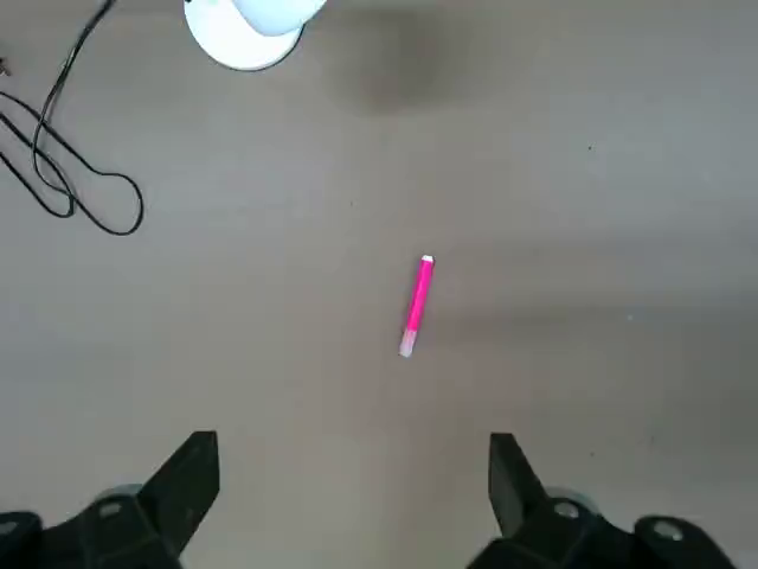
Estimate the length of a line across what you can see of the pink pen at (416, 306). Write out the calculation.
True size ≈ 13.3 cm
Edges: (405, 356), (429, 255)
Size in pixels = √((429 - 405)² + (356 - 255)²) = 104 px
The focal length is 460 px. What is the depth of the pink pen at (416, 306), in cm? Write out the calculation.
Distance from the camera = focal length · true size / size in pixels = 460 · 13.3 / 104 = 58.8 cm
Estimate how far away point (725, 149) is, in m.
0.557
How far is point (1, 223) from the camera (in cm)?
58.0
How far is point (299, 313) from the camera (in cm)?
59.5
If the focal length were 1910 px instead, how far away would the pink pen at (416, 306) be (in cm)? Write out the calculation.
Distance from the camera = focal length · true size / size in pixels = 1910 · 13.3 / 104 = 244.3 cm
